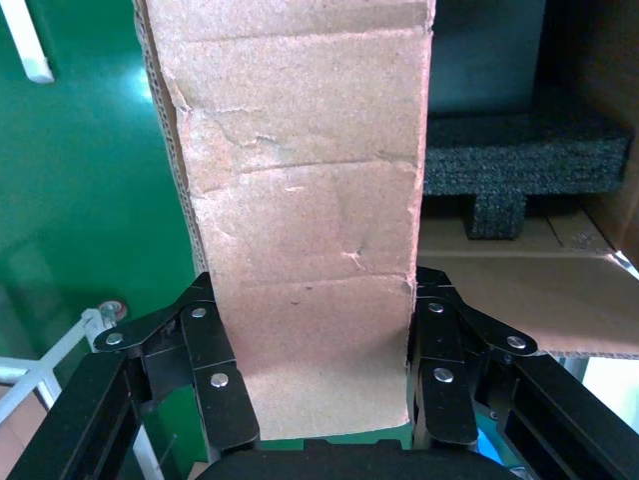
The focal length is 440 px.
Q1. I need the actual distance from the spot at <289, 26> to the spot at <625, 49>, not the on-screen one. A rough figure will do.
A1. 14 inches or so.

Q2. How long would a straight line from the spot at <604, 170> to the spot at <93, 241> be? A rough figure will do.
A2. Approximately 53 inches.

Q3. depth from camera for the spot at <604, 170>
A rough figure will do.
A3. That's 13 inches.

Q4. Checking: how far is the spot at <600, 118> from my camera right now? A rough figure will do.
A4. The spot at <600, 118> sits about 14 inches away.

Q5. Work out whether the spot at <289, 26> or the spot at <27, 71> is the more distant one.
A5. It would be the spot at <27, 71>.

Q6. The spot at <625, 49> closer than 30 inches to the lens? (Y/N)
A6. Y

